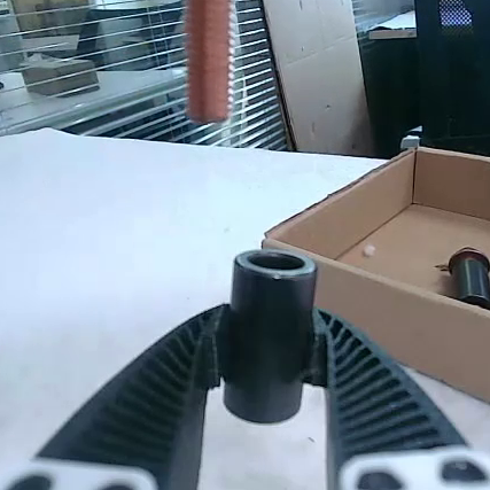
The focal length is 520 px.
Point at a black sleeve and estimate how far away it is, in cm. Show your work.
Location: (271, 294)
Opposite edges: (262, 423), (269, 249)
Span in the image = sqrt((269 - 262)**2 + (423 - 249)**2) = 174 px
Actual span ~ 4.2 cm
Depth = focal length * actual span / span in the image = 520 * 4.2 / 174 = 12.6 cm
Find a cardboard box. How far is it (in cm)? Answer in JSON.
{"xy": [373, 282], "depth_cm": 22.8}
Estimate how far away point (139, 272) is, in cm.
35.1
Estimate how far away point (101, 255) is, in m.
0.38
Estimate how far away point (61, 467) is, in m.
0.08
